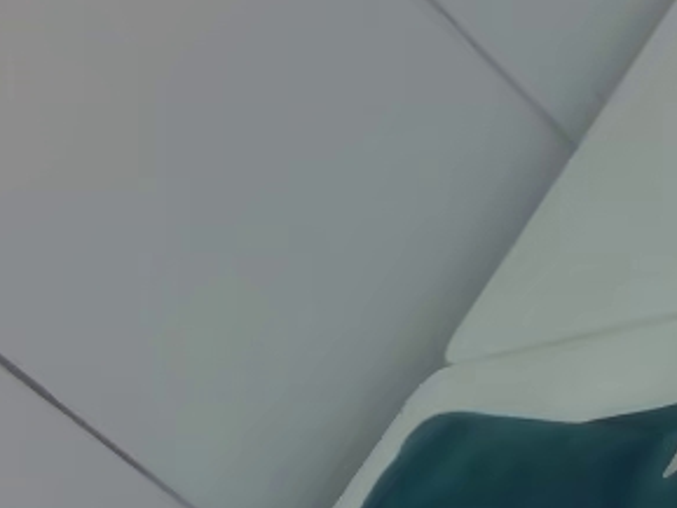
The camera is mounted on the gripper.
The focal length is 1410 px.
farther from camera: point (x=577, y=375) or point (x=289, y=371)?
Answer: point (x=289, y=371)
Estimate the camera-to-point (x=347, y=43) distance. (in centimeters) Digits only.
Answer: 99.1
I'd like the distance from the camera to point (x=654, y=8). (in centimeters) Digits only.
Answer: 109.7
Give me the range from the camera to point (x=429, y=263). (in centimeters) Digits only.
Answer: 100.3
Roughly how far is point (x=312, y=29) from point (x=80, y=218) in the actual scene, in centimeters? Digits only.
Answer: 20.5
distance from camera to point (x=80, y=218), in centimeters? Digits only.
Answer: 91.9
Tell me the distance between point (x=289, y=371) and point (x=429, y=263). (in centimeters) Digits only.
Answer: 13.0
